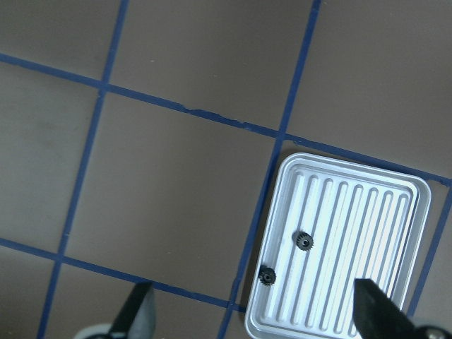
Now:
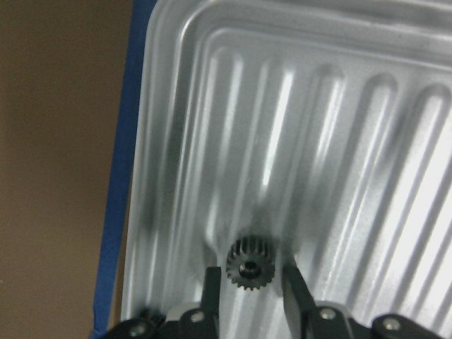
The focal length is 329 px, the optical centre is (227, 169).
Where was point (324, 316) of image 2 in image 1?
on the gripper
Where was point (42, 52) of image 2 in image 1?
[225, 165]
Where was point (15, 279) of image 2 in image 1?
[193, 255]
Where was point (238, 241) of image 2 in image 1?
[293, 233]
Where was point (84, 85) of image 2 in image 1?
[239, 176]
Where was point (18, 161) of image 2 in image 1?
[207, 203]
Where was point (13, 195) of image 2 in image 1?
[201, 217]
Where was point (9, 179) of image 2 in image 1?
[201, 210]
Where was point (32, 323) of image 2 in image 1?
[195, 278]
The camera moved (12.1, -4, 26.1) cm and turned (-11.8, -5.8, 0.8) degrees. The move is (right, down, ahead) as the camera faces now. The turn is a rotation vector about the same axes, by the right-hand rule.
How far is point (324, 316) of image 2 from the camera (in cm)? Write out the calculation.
Same point in image 1: it moves with the camera, so can't triangulate
Depth ≈ 11.1 cm
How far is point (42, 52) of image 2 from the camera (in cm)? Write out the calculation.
Same point in image 1: (225, 165)
Lens distortion: small
Without the rotation = (225, 165) rotated by (11.8, 5.8, -0.8) degrees = (258, 96)
Disparity in x = 258 - 42 = 216 px
Pixels from centre = 258 - 227 = 31 px
Depth = (focal length × move right - pixels from centre × move ahead) / disparity = (329 × 12.1 - 31 × 26.1) / 216 = (3980.9 - 809.1) / 216 = 3171.8 / 216 = 14.7 cm
